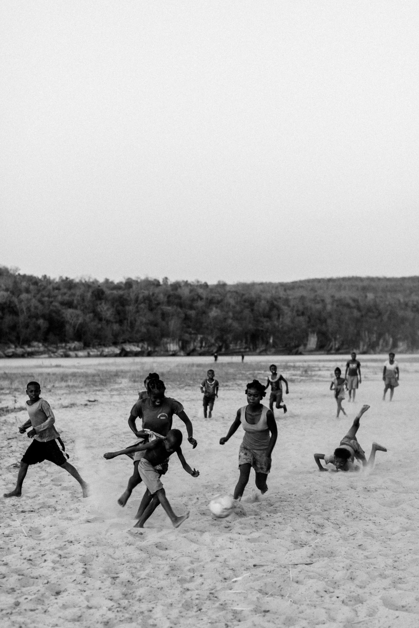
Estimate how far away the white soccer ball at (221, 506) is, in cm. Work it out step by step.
Endpoints: (208, 506), (234, 506)
Actual size ≈ 30.6 cm
Size in pixels = 234 − 208 = 26 px
Focal length ≈ 600 px
Distance = focal length × actual size / size in pixels = 600 × 30.6 / 26 = 706.2 cm
